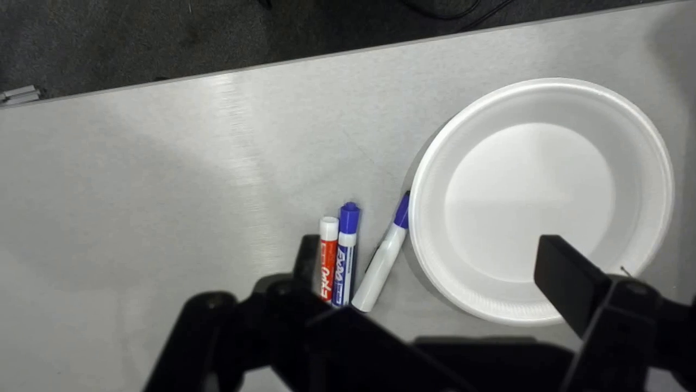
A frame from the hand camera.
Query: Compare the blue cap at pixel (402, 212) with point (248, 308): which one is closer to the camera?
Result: Looking at the blue cap at pixel (402, 212) and point (248, 308), the camera sits closer to point (248, 308).
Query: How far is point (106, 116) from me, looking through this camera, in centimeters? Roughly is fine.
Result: The depth of point (106, 116) is 37 centimetres.
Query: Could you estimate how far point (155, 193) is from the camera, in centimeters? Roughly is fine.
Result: Measured from the camera, point (155, 193) is 39 centimetres away.
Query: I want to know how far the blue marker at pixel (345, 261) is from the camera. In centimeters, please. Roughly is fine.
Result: Looking through the camera, the blue marker at pixel (345, 261) is about 38 centimetres away.
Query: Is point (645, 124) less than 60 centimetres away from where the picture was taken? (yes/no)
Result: yes
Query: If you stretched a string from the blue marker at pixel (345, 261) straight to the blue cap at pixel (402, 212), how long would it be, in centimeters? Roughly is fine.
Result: In the real scene, the blue marker at pixel (345, 261) and the blue cap at pixel (402, 212) are separated by 7 centimetres, point to point.
